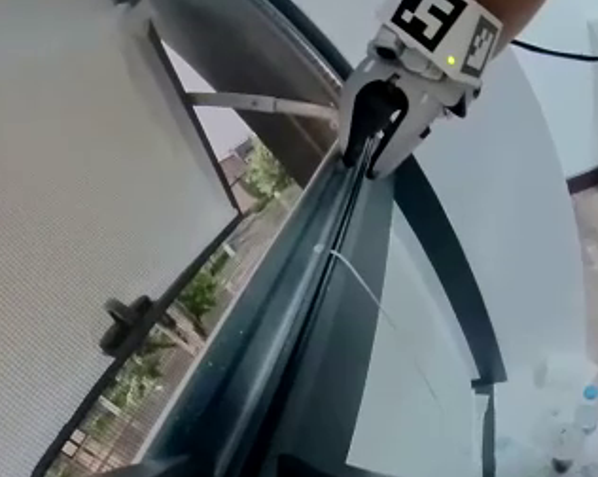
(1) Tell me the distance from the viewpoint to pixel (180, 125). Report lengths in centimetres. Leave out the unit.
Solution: 59.0
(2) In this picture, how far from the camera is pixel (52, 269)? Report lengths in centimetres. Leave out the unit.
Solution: 31.5
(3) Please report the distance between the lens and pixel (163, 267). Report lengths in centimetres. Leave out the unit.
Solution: 49.3
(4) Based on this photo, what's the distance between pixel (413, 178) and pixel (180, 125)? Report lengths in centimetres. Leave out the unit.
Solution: 49.7
